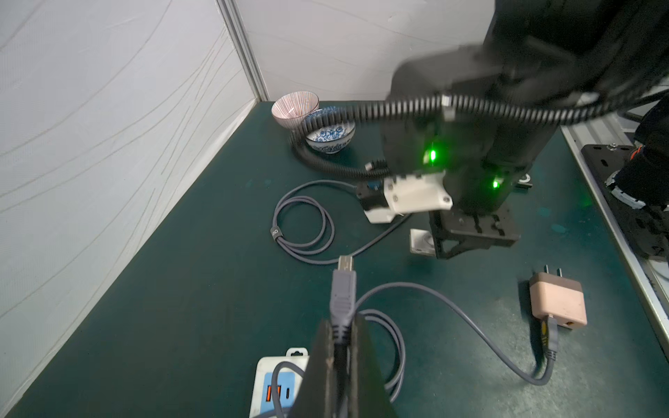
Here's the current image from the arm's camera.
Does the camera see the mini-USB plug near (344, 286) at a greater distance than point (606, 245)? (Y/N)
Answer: N.
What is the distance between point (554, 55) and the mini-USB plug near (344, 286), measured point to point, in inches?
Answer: 6.4 in.
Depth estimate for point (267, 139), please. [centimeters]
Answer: 58.3 cm.
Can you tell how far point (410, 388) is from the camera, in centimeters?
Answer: 25.0 cm.
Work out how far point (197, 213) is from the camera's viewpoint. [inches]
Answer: 18.3 in.
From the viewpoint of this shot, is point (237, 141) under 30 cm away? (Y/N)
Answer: N.
